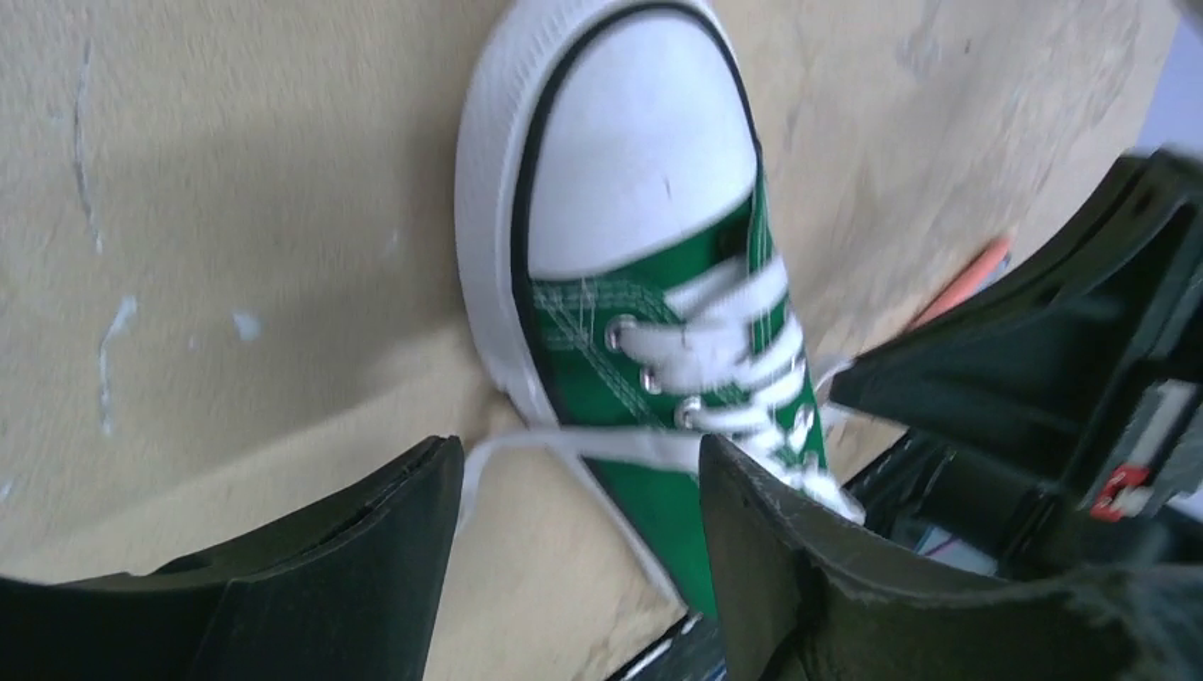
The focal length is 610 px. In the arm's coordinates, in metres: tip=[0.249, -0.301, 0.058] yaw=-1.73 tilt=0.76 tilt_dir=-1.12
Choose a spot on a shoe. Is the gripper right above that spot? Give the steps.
Shoe: at (646, 170)
Spot straight below the gripper: (514, 400)
Gap right in the picture ~ 0.022 m
Gap up in the picture ~ 0.062 m
Picture right, in the arm's axes = (cos(yaw), sin(yaw)) = (cos(-1.73), sin(-1.73)) = (-0.159, -0.987)
Picture up, in the arm's axes = (-sin(yaw), cos(yaw)) = (0.987, -0.159)
Move = gap right * picture right + gap up * picture up = 0.022 * (-0.159, -0.987) + 0.062 * (0.987, -0.159) = (0.058, -0.032) m
Target = tip + move = (0.249, -0.301) + (0.058, -0.032) = (0.307, -0.333) m
Distance to move = sqrt(0.058**2 + (-0.032)**2) = 0.066 m
Lined up (within 0.02 m)? 0.066 >= 0.02, so no
